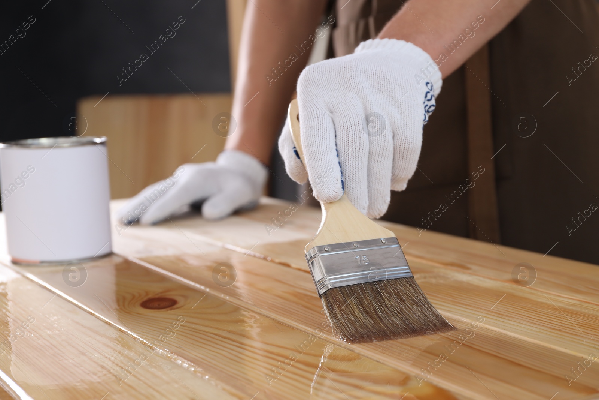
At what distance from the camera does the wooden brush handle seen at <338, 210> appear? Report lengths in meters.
0.63 m
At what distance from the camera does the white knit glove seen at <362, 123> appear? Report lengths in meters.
0.66 m
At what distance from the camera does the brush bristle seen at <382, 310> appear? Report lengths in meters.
0.58 m
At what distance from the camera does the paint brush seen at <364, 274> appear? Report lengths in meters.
0.60 m
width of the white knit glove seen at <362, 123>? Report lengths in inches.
4 in
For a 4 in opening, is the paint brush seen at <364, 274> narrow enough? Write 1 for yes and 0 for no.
1
